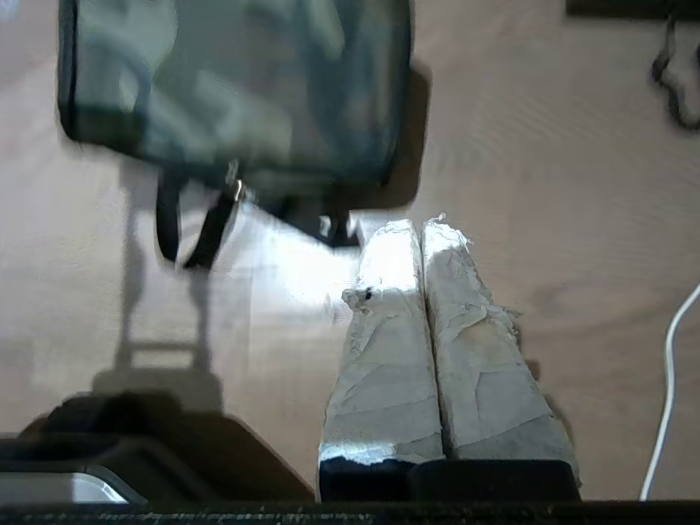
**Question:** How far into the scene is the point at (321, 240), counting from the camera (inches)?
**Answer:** It's roughly 23.3 in from the lens.

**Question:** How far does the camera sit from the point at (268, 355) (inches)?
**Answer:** Maybe 23.3 in.

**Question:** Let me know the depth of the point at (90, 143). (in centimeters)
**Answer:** Estimated at 44.5 cm.

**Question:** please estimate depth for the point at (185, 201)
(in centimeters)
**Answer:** About 60.8 cm from the camera.

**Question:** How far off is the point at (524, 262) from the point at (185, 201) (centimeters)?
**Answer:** I get 43.3 cm.

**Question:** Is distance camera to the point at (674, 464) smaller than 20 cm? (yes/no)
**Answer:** no

